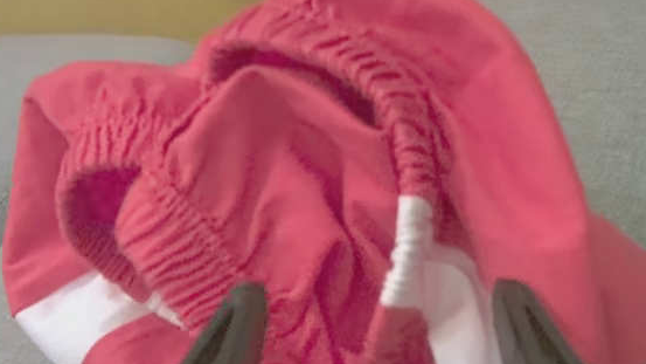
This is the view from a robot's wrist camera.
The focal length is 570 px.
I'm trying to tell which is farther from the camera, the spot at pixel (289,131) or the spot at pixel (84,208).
The spot at pixel (84,208)
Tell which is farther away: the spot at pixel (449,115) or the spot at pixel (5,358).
The spot at pixel (5,358)
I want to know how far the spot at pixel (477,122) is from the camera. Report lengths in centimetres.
Approximately 11.5 cm
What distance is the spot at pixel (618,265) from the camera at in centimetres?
Approximately 12.3 cm
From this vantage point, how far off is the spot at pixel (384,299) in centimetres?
Approximately 10.3 cm
